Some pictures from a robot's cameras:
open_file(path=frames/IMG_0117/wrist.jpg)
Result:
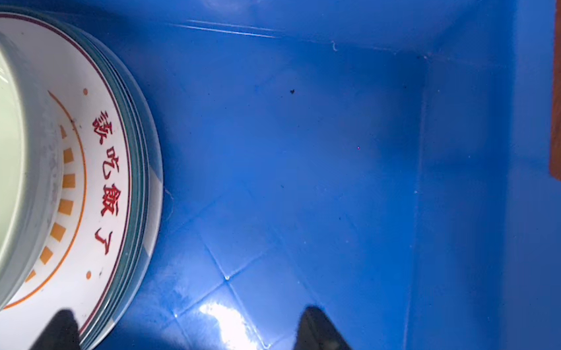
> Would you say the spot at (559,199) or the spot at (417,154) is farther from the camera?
the spot at (417,154)
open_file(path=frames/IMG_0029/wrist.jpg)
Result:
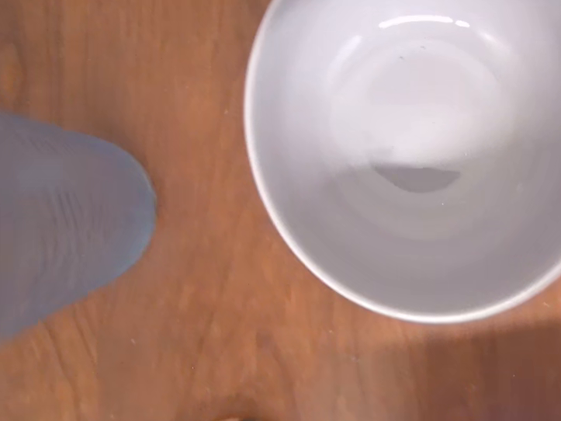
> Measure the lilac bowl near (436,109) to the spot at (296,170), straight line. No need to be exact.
about 8 centimeters
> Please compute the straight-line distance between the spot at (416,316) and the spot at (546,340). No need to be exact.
about 10 centimeters
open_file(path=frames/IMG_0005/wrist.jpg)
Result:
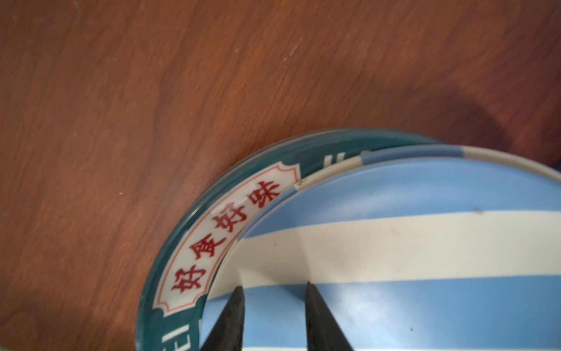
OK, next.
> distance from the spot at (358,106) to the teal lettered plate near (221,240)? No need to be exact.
about 10 centimeters
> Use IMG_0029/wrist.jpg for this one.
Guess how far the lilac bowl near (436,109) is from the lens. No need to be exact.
about 26 centimeters
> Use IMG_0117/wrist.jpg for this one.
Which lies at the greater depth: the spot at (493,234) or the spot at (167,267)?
the spot at (167,267)
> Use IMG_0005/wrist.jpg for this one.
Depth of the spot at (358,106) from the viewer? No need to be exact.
about 11 centimeters
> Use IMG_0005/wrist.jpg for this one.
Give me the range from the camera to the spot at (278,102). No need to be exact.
about 10 centimeters
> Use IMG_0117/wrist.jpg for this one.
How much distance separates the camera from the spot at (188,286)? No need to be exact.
about 26 centimeters
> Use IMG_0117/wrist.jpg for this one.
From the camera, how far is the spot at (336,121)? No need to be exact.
about 26 centimeters
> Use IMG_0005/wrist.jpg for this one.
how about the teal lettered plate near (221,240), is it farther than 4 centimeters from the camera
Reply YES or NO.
YES
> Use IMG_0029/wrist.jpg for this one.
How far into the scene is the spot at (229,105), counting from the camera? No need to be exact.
about 28 centimeters
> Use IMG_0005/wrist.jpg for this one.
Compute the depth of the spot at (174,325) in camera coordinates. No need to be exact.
about 9 centimeters
